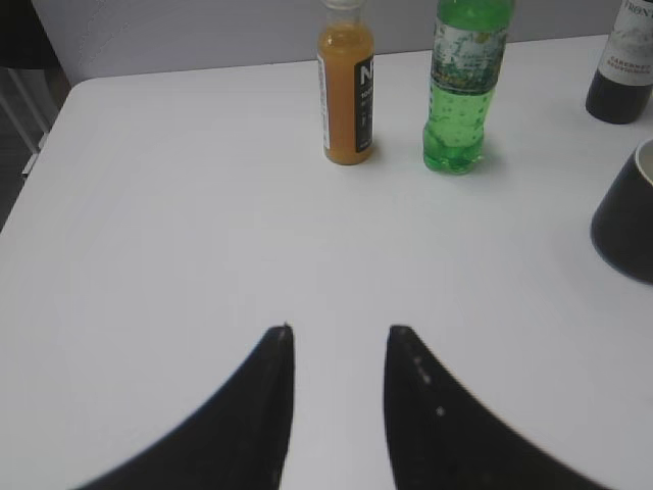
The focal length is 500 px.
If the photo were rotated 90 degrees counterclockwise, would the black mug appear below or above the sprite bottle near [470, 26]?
Above.
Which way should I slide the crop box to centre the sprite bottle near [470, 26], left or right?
Right.
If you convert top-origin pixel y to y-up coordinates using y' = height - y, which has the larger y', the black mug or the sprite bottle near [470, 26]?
The sprite bottle.
